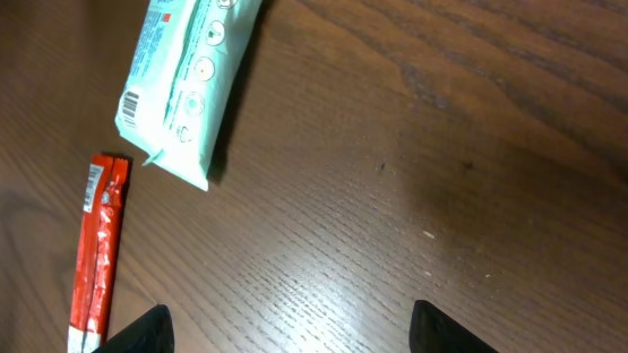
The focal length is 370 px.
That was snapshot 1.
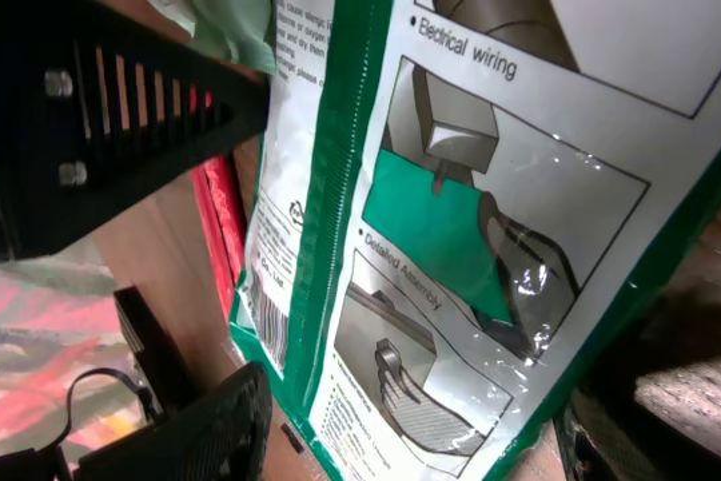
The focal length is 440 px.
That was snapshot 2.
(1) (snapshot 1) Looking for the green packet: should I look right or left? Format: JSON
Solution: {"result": "left"}
